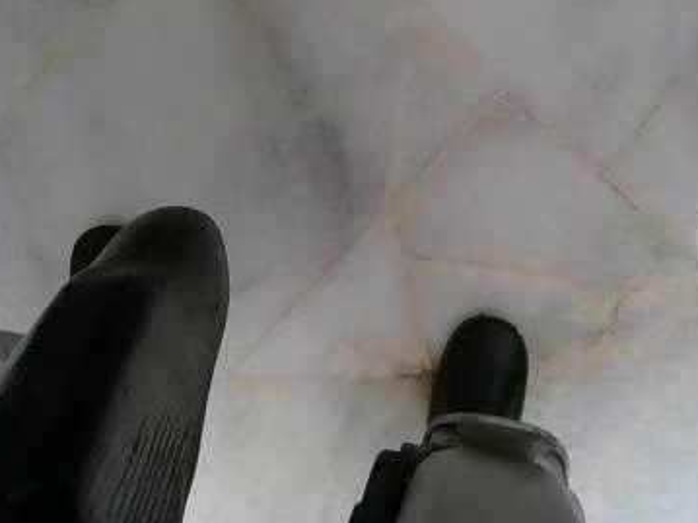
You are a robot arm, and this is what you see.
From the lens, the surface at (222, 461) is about 67.7 cm away.
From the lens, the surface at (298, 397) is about 66.6 cm away.
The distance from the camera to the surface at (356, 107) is 65.7 cm.
